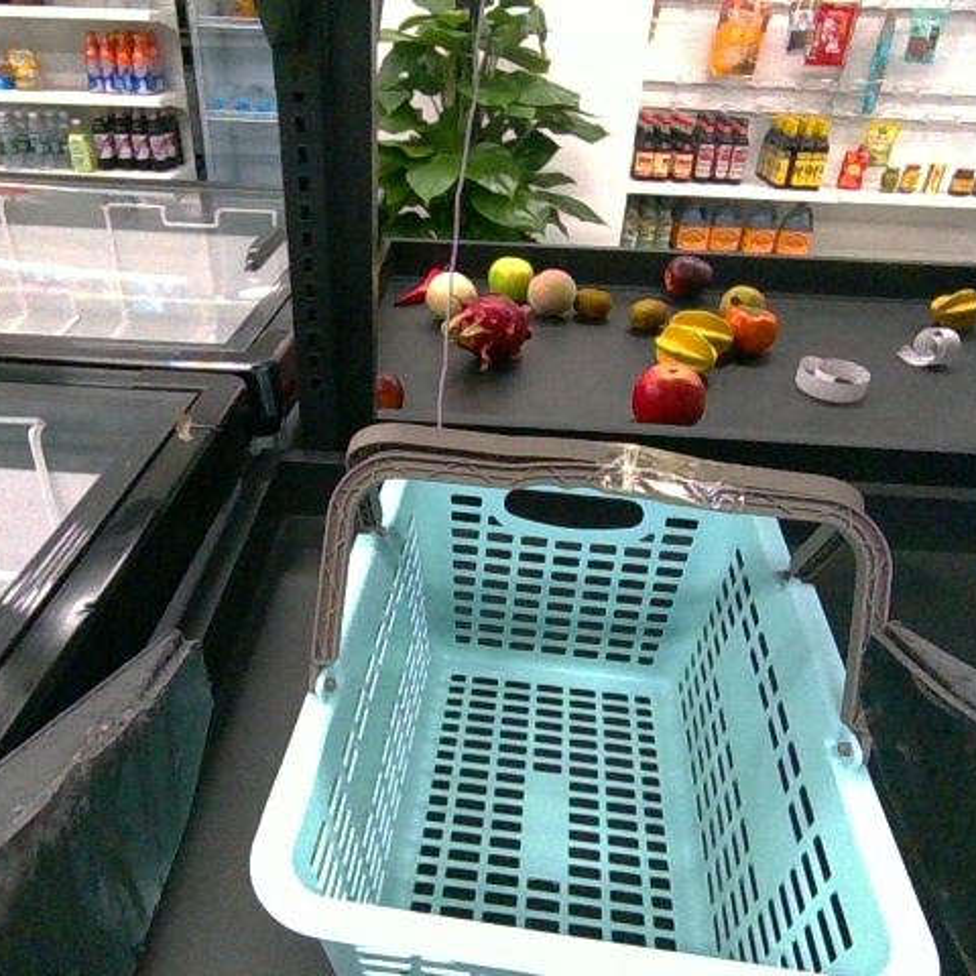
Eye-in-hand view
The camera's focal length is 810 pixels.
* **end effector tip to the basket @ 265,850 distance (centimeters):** 30.6
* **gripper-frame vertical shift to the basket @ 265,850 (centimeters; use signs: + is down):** 24.8
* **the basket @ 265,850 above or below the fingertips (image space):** below
